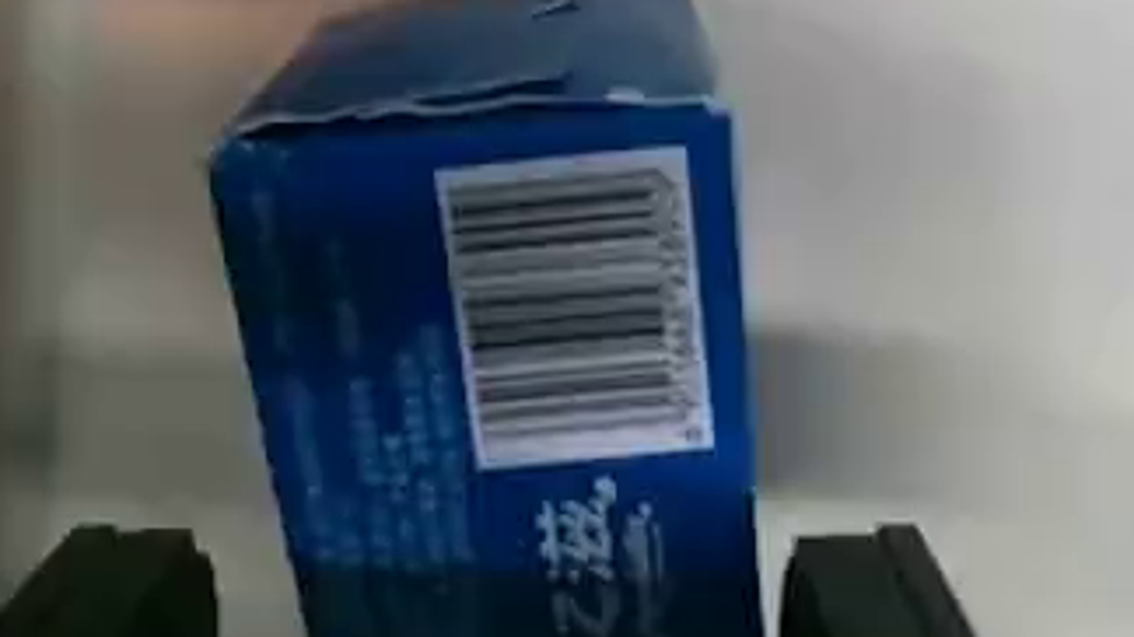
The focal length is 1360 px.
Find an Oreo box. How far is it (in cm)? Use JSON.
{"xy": [477, 201], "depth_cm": 13.6}
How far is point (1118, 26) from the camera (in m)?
0.187
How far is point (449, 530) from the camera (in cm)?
14.6
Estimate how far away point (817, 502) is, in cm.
21.2
